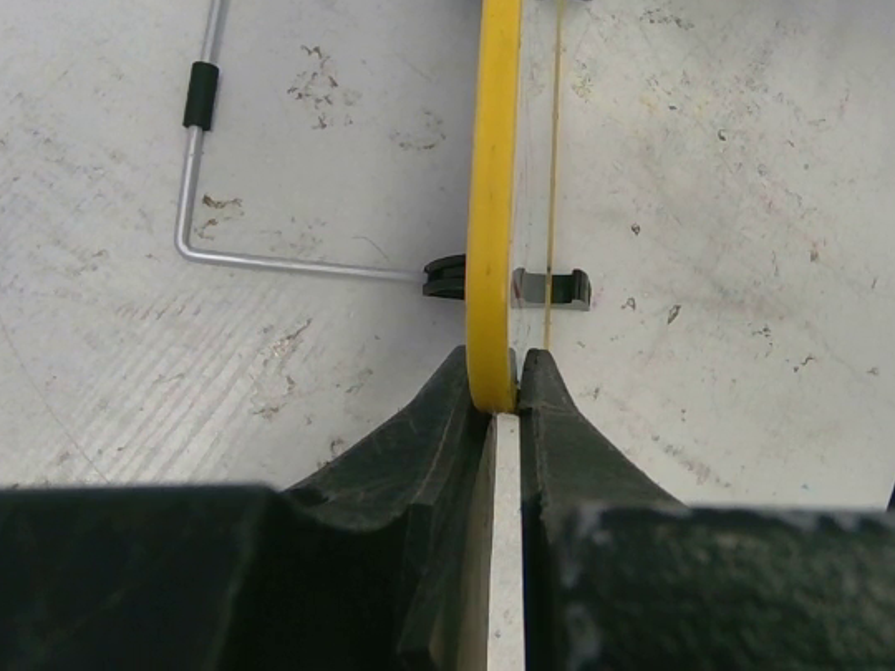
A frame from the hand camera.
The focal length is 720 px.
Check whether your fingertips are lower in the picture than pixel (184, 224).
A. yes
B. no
A. yes
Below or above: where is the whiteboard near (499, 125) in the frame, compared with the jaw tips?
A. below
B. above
B. above
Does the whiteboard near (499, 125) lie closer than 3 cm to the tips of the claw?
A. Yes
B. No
B. No
